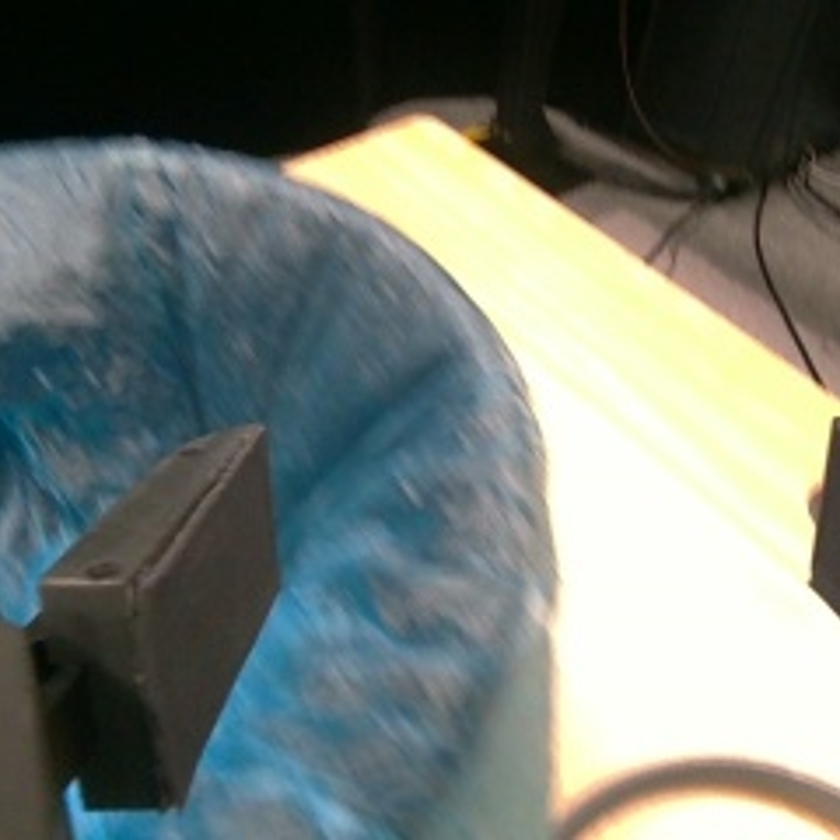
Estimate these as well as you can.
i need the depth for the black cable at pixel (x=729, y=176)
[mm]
1790
